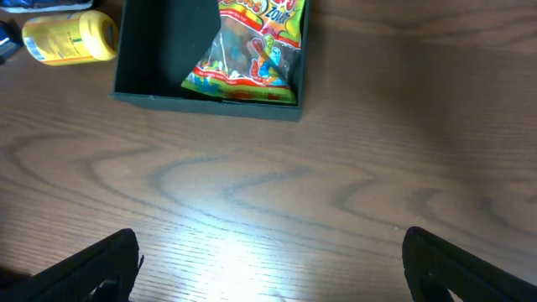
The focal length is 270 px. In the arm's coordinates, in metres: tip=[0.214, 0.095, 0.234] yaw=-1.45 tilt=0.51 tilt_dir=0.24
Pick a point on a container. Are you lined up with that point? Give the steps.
Container: at (68, 39)
Where the gripper would land: (279, 194)
Gap right in the picture ≈ -0.244 m
Gap up in the picture ≈ 0.178 m
Picture right, in the arm's axes = (cos(yaw), sin(yaw)) = (cos(-1.45), sin(-1.45)) = (0.121, -0.993)
Picture up, in the arm's axes = (-sin(yaw), cos(yaw)) = (0.993, 0.121)
Move = gap right × picture right + gap up × picture up = -0.244 × (0.121, -0.993) + 0.178 × (0.993, 0.121) = (0.147, 0.264) m
New position = tip + move = (0.214, 0.095) + (0.147, 0.264) = (0.361, 0.359) m
Length of the move = √(0.147² + 0.264²) = 0.302 m
Lined up (within 0.02 m)? 0.302 ≥ 0.02, so no
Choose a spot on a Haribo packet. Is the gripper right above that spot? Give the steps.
Haribo packet: at (241, 71)
Where the gripper would land: (279, 194)
Gap right in the picture ≈ -0.044 m
Gap up in the picture ≈ 0.141 m
Picture right, in the arm's axes = (cos(yaw), sin(yaw)) = (cos(-1.45), sin(-1.45)) = (0.121, -0.993)
Picture up, in the arm's axes = (-sin(yaw), cos(yaw)) = (0.993, 0.121)
Move = gap right × picture right + gap up × picture up = -0.044 × (0.121, -0.993) + 0.141 × (0.993, 0.121) = (0.135, 0.061) m
New position = tip + move = (0.214, 0.095) + (0.135, 0.061) = (0.349, 0.156) m
Length of the move = √(0.135² + 0.061²) = 0.148 m
Lined up (within 0.02 m)? 0.148 ≥ 0.02, so no
